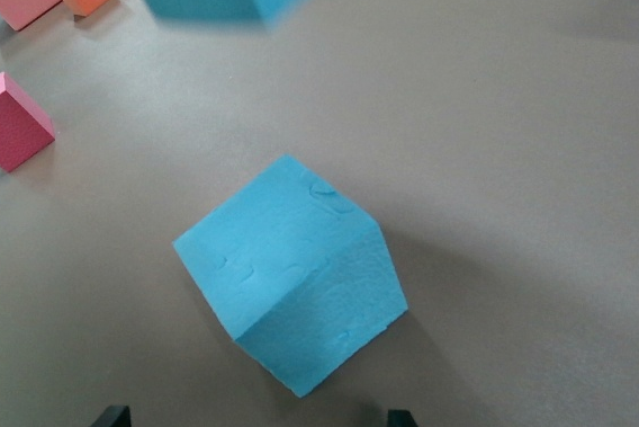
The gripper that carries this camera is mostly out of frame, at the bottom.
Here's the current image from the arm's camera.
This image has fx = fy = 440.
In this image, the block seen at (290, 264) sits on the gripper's right.
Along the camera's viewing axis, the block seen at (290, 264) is 15cm out.
